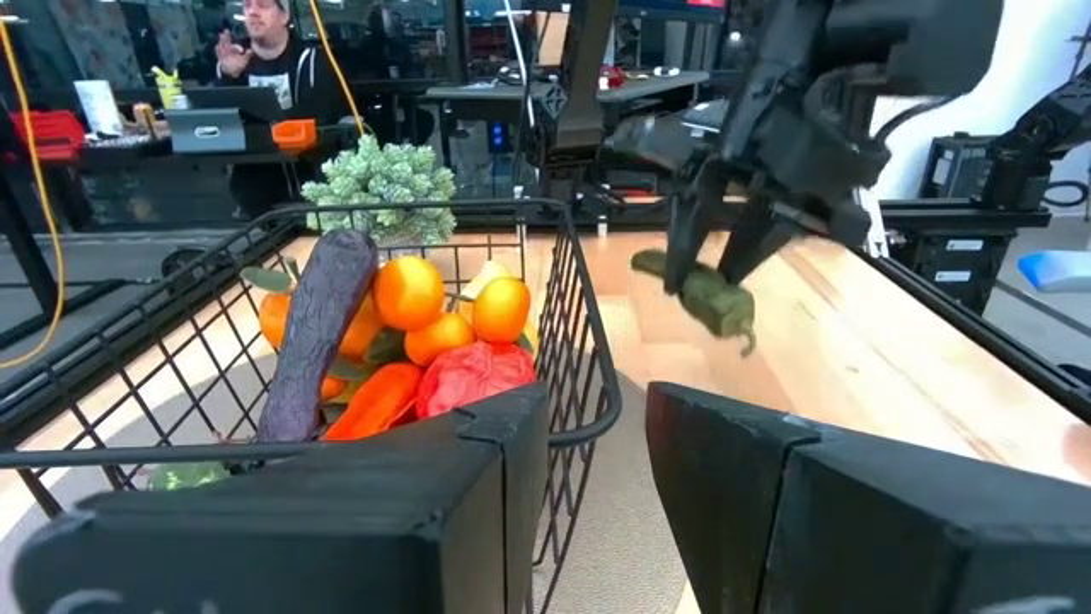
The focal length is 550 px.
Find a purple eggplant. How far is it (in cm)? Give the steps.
Pixel: (321, 335)
Endpoints: (285, 327), (338, 347)
Size in pixels = sqrt((338 - 285)**2 + (347 - 327)**2) = 57 px
True size ~ 2.8 cm
Depth = focal length * true size / size in pixels = 550 * 2.8 / 57 = 27.0 cm
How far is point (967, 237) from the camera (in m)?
0.673
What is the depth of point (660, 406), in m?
0.097
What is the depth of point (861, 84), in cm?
31.2
